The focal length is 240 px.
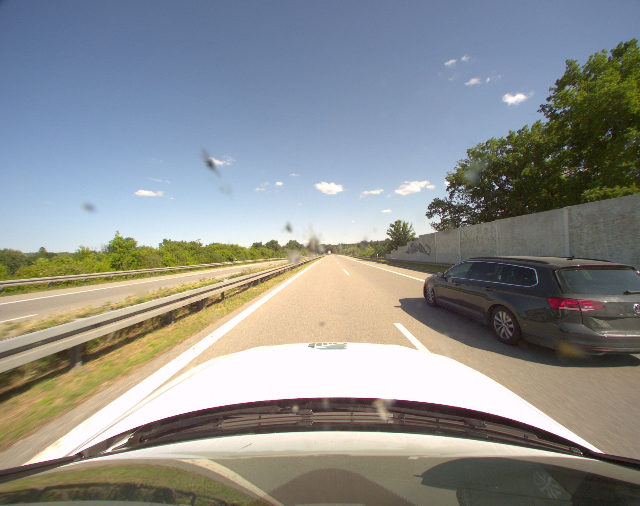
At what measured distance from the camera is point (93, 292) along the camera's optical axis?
12.4 metres

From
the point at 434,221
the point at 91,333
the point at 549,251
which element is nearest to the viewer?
the point at 91,333

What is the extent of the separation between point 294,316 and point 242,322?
1228 millimetres

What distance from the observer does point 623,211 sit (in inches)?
325

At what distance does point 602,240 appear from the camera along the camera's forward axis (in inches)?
349

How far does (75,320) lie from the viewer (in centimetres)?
313

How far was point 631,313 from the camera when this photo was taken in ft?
7.73

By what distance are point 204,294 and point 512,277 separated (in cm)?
648

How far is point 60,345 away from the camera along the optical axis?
2.83 meters

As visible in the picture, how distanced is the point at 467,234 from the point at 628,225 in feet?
29.9

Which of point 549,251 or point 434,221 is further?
point 434,221

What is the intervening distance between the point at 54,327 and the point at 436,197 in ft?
169

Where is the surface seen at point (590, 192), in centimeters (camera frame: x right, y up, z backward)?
(2246, 489, -2018)

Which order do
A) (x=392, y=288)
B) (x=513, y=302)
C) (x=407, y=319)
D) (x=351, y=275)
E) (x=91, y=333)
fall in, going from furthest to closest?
(x=351, y=275) → (x=392, y=288) → (x=407, y=319) → (x=513, y=302) → (x=91, y=333)

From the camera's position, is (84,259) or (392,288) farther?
(84,259)

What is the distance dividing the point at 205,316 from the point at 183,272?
77.9ft

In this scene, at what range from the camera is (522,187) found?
34.9 metres

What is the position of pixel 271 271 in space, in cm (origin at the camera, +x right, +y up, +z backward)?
(-300, -111, -1351)

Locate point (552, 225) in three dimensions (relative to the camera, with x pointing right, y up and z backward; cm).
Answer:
(1024, 116, -1077)

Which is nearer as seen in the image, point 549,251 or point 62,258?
point 549,251

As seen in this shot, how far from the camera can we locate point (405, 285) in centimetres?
1081

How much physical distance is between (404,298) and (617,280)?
5567mm

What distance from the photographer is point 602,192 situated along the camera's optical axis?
19459 mm
